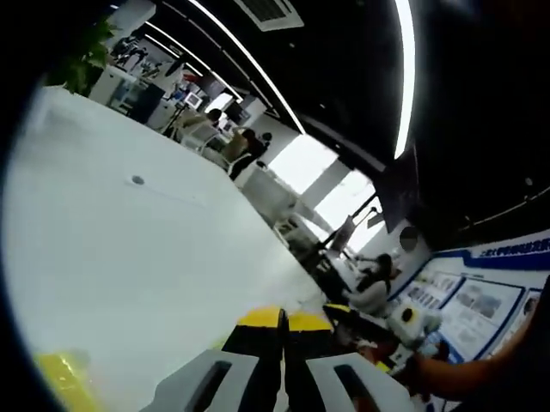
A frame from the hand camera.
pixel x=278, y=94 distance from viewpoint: 3786mm
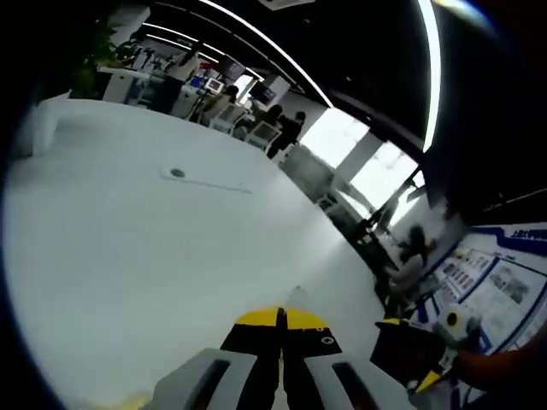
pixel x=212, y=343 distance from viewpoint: 171mm
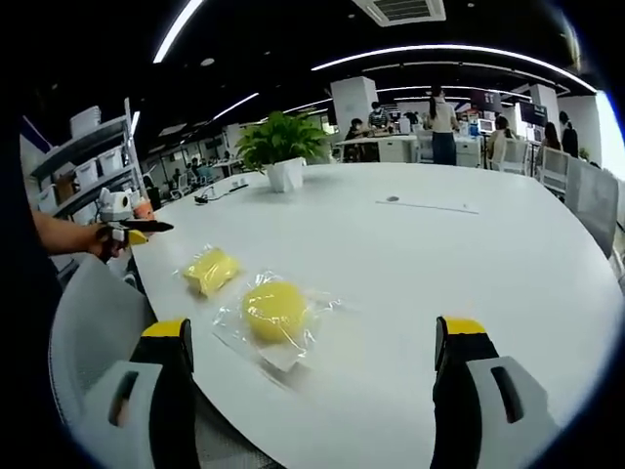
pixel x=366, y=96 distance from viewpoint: 4700mm
